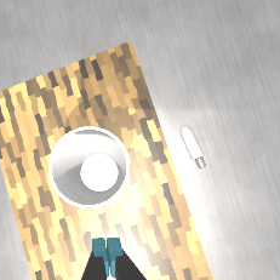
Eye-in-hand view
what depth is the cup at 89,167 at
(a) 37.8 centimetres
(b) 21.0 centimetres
a
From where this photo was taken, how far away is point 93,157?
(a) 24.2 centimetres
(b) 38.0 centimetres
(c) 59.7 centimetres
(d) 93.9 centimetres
b
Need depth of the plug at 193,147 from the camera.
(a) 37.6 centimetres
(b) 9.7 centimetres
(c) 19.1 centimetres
a
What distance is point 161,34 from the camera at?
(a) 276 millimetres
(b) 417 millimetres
b
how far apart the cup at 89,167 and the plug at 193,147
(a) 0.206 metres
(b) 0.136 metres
b
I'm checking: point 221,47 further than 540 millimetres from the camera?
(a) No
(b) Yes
a
